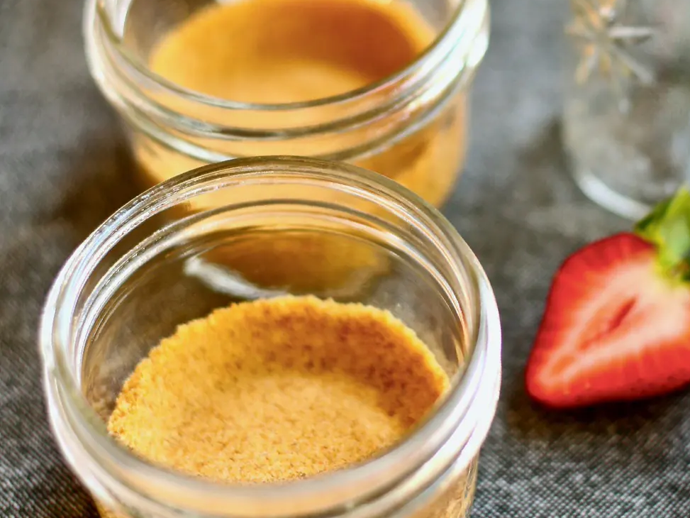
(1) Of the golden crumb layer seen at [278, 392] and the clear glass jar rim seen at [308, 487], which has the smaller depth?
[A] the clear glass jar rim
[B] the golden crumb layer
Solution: A
